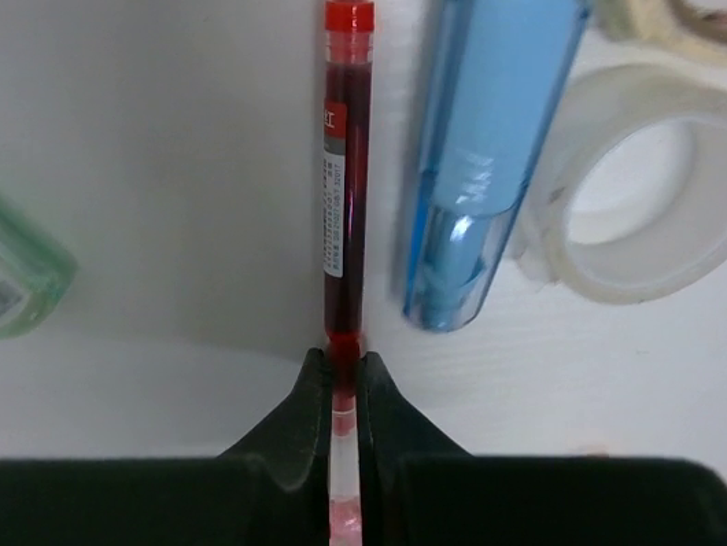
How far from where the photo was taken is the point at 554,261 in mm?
119

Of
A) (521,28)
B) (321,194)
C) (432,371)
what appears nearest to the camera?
(521,28)

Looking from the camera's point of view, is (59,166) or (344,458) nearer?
(59,166)

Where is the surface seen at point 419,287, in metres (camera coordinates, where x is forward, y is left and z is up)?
(0.130, -0.013, -0.004)

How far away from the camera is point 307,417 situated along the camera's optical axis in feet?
0.309

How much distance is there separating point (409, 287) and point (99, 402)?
9.3 centimetres

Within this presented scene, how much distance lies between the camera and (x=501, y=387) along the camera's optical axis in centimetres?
16.4

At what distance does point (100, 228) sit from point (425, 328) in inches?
3.20

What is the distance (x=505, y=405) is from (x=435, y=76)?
0.106 meters

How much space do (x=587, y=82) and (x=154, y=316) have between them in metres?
0.115

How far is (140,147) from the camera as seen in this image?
11.3 centimetres

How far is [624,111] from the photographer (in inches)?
4.22

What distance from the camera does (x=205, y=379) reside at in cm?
14.9

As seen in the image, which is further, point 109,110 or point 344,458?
point 344,458

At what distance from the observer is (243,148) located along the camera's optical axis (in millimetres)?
115

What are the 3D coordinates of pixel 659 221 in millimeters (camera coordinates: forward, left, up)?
(136, -74, 13)

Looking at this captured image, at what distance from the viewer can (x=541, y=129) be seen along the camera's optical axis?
10.8 cm

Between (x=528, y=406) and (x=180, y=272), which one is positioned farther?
(x=528, y=406)

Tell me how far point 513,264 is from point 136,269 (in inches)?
3.69

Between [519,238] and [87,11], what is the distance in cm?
10.1

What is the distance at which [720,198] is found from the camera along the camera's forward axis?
125mm

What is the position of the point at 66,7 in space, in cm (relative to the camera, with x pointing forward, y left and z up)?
(9.7, 5.4, 4.9)

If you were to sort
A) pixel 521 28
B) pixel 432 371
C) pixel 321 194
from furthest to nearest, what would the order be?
1. pixel 432 371
2. pixel 321 194
3. pixel 521 28
